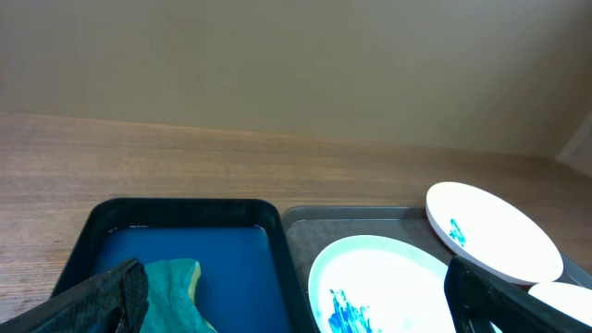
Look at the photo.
In this picture, how far from the camera is the green sponge, in centimetres? Digits only. Answer: 22.7
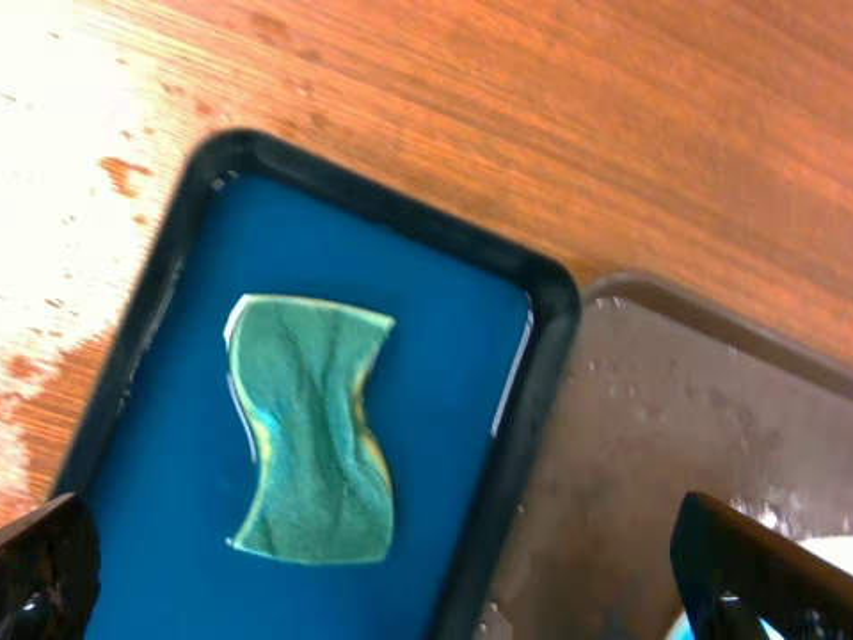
In this picture, how far from the camera is the green sponge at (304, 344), in centimetres? Digits only. Answer: 24.9
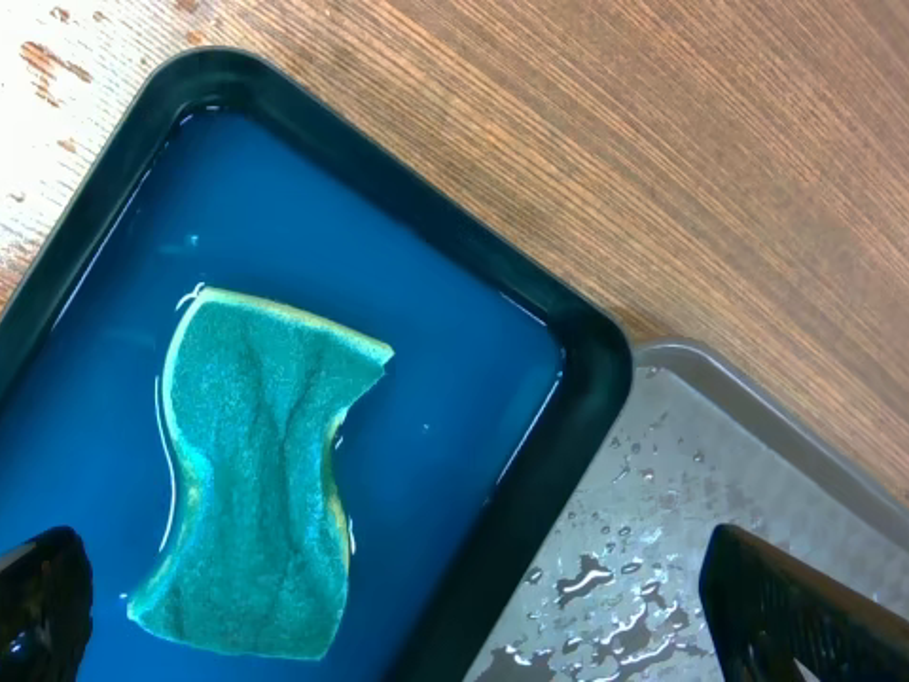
In this picture, how far from the camera is the green sponge, in centimetres? Digits only. Answer: 19.4
